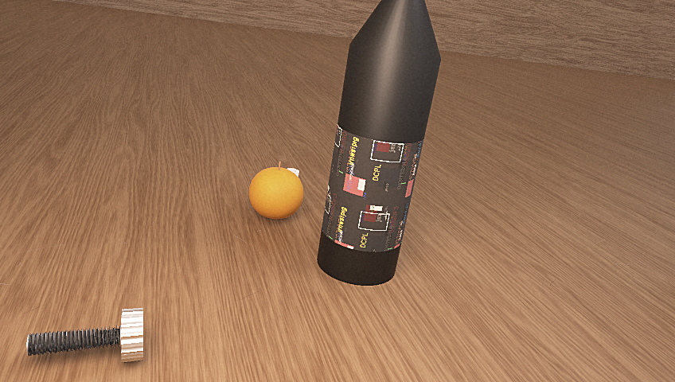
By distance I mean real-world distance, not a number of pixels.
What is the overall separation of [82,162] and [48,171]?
0.05 m

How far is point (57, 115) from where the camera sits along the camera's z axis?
2.991 ft

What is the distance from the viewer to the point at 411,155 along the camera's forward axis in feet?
1.61

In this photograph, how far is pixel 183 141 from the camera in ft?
2.90

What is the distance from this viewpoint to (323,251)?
21.32 inches

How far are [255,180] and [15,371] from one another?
328mm

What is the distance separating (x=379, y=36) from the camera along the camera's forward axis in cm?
45.2

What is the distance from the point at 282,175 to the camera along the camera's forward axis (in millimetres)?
622

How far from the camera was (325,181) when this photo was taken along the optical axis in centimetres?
80.4

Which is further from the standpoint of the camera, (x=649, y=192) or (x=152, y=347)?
(x=649, y=192)

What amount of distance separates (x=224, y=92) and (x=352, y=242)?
88.8cm

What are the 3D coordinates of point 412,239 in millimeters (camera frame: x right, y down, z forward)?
(96, 61, 653)

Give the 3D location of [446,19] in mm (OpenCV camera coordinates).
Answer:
(770, -1207, 3602)

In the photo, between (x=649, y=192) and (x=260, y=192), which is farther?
(x=649, y=192)

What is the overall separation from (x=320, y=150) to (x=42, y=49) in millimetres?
1015

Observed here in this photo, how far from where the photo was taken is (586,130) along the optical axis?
1560 mm

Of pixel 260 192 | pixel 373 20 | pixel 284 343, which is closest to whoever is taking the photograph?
pixel 284 343

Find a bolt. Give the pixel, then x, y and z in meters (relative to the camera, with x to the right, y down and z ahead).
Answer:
(91, 338), at (-0.175, 0.105, 0.364)
